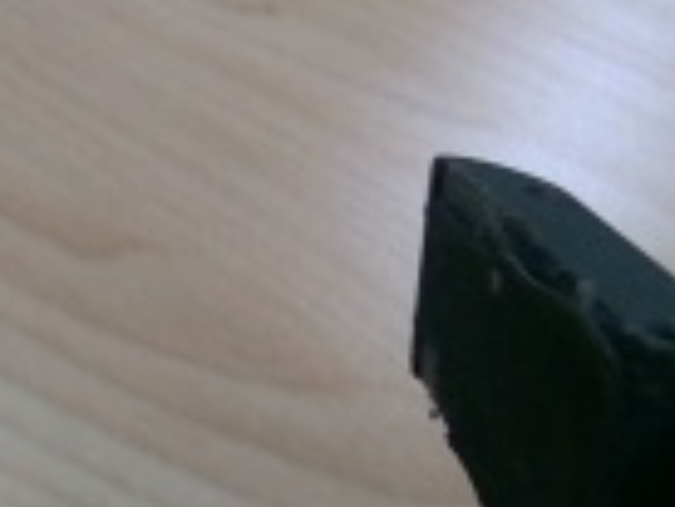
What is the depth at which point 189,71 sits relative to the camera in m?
0.266

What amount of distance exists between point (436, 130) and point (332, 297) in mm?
69

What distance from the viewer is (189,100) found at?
0.259m

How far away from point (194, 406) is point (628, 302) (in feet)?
0.448

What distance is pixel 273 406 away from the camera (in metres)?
0.213

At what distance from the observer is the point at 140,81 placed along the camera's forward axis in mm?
257

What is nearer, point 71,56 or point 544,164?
point 71,56

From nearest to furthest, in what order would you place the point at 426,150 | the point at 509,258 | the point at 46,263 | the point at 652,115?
the point at 509,258
the point at 46,263
the point at 426,150
the point at 652,115

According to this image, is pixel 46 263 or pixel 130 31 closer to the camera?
pixel 46 263

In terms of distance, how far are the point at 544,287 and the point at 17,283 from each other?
0.146 m

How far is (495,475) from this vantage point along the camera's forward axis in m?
0.092

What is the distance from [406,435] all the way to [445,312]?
4.91 inches

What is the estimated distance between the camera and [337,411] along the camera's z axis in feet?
0.715

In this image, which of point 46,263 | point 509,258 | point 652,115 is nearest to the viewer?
point 509,258

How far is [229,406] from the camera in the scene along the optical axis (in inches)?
8.22

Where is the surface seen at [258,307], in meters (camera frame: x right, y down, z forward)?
(-0.017, 0.011, 0.227)

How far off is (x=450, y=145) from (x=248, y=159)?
0.057m

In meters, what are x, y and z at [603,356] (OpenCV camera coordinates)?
(0.017, 0.007, 0.077)

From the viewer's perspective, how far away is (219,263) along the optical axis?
231mm

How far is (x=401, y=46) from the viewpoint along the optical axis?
11.92 inches

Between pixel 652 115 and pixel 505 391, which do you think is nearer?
pixel 505 391

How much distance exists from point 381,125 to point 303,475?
0.105 m

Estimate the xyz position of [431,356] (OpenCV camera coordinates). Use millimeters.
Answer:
(8, 9, 102)
